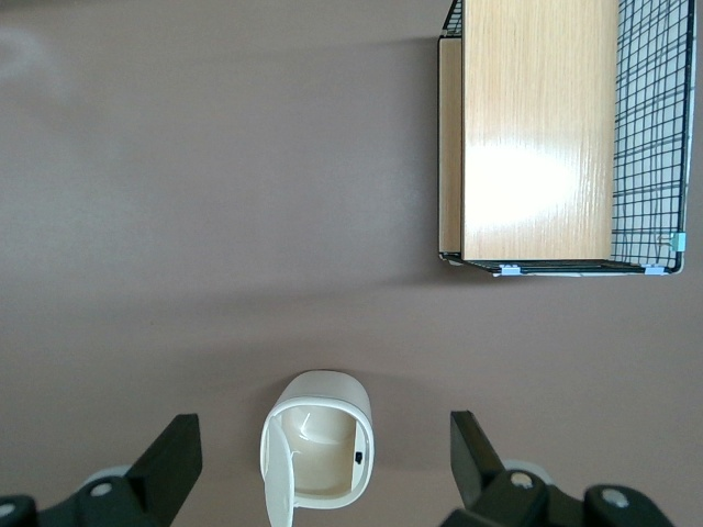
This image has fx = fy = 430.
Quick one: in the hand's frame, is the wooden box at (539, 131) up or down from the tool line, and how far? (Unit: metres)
up by 0.155 metres

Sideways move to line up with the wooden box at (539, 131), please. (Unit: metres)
right by 0.201 metres

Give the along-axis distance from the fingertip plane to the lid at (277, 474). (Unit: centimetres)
30.1 centimetres

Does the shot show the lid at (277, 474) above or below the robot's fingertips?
below

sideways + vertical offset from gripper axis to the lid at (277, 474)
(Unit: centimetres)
left by 8.3 centimetres; down by 22.9 centimetres

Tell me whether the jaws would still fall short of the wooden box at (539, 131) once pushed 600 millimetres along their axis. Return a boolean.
false

